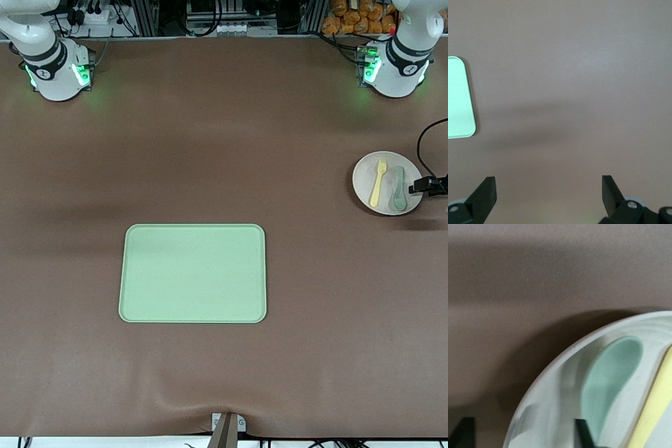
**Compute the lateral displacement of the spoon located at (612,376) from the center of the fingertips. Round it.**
0.06 m right

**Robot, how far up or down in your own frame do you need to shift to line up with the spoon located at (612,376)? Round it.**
0.04 m up

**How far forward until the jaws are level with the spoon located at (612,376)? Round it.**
~0.01 m

